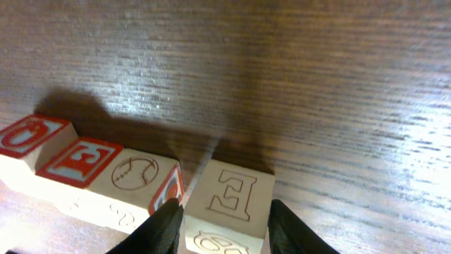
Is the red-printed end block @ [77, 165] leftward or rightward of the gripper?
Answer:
left
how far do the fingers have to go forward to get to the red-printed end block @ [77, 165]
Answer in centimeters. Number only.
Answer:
1.8
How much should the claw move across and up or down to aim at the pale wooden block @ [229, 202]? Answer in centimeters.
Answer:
0.2 to the right, then 1.0 up
